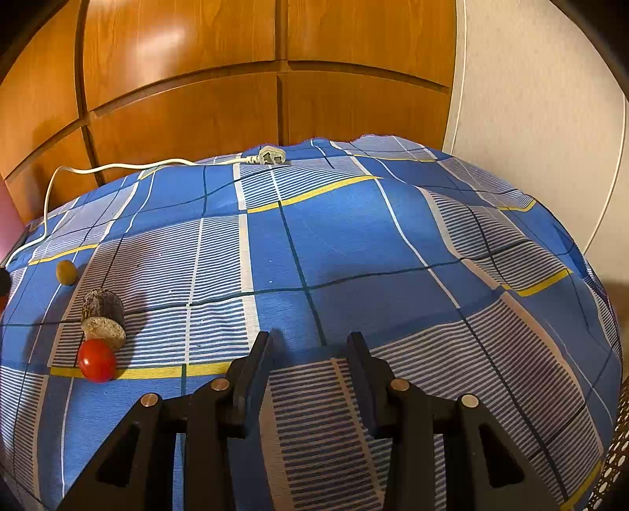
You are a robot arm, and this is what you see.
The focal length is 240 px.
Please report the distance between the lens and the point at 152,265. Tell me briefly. 171 mm or so.
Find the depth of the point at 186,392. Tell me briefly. Roughly 101 mm.
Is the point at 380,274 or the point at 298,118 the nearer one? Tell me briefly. The point at 380,274 is closer to the camera.
